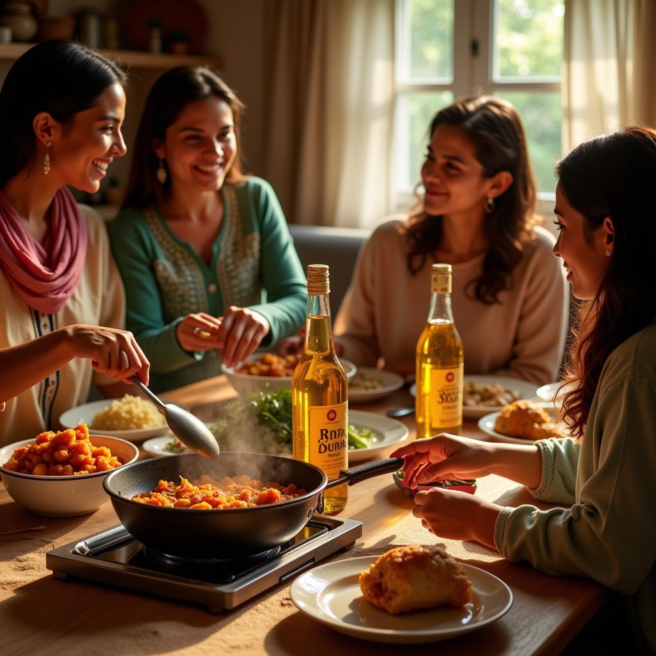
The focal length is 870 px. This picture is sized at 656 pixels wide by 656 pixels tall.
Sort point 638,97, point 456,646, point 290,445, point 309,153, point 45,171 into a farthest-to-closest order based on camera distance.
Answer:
point 309,153
point 638,97
point 45,171
point 290,445
point 456,646

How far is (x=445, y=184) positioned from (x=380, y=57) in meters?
2.37

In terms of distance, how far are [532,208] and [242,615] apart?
6.28ft

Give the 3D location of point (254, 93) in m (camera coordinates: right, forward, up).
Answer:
(-0.45, 5.28, 1.42)

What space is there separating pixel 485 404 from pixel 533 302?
0.61 meters

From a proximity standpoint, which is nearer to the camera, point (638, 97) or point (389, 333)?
point (389, 333)

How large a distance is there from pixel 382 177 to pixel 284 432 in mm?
3263

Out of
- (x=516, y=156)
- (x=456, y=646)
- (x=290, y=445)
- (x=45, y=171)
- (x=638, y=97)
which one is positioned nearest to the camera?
(x=456, y=646)

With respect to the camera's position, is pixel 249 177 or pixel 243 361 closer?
pixel 243 361

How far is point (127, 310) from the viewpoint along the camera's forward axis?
102 inches

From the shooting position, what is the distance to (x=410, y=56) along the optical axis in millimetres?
4762

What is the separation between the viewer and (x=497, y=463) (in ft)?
4.98

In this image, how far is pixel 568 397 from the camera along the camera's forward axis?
4.83ft

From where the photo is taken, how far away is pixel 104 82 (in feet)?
6.91

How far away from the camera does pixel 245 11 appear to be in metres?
5.19

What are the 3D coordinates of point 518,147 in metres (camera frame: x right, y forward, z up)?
(0.59, 2.69, 0.55)

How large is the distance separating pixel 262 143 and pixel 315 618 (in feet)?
14.8

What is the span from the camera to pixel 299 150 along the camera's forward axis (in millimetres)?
5059

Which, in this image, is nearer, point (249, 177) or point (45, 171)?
point (45, 171)

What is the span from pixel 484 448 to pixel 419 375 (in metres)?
0.28

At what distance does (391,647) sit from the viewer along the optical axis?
1.04 metres

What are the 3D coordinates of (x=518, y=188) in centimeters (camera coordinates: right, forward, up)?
(58, 267, 43)

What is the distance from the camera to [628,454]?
119 centimetres
